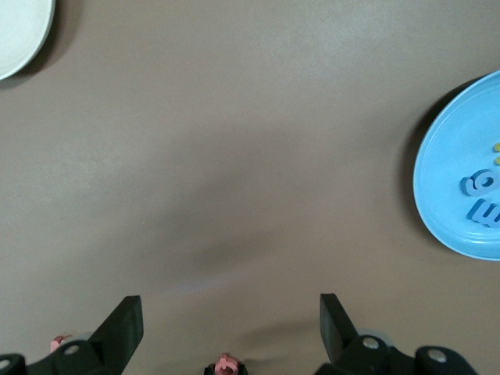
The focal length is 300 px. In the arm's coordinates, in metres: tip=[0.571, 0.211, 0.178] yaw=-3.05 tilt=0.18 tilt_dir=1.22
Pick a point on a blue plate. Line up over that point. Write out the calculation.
Blue plate: at (457, 169)
Where the gripper would land: (252, 197)
Gap right in the image ≈ 0.215 m
Gap up in the image ≈ 0.031 m
Image right, in the arm's axes = (cos(yaw), sin(yaw)) = (cos(-3.05), sin(-3.05)) = (-0.996, -0.091)
Image up, in the arm's axes = (-sin(yaw), cos(yaw)) = (0.091, -0.996)
Move = gap right * image right + gap up * image up = 0.215 * (-0.996, -0.091) + 0.031 * (0.091, -0.996) = (-0.211, -0.050) m
New position = tip + move = (0.571, 0.211) + (-0.211, -0.050) = (0.360, 0.161) m
Length of the move = sqrt((-0.211)^2 + (-0.050)^2) = 0.217 m
Lined up before moving (within 0.02 m)? 0.217 >= 0.02, so no
